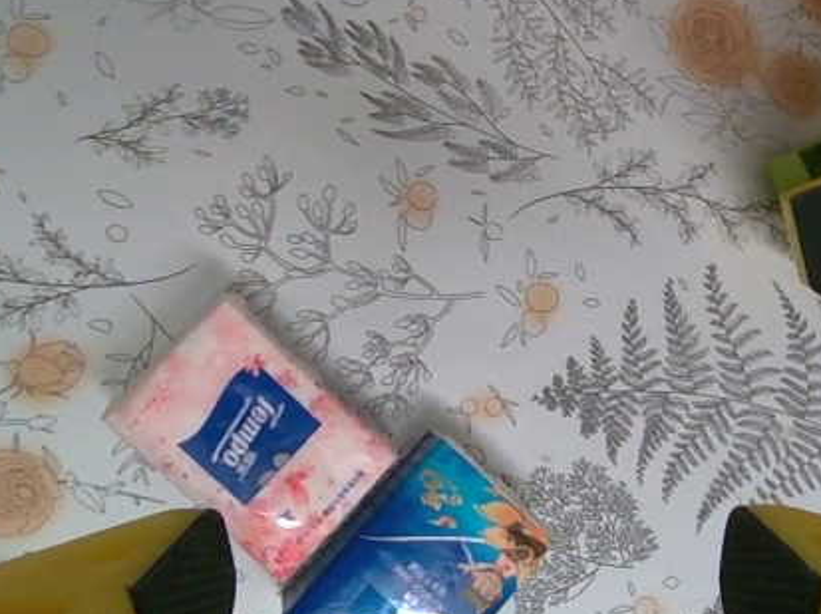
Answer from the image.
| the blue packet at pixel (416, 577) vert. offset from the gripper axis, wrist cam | Down by 4.8 in. |
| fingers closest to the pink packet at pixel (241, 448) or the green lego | The pink packet. |
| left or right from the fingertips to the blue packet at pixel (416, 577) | Left. |
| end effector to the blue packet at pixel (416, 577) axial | 4.1 in. |
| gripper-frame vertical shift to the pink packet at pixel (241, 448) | Down by 3.1 in. |
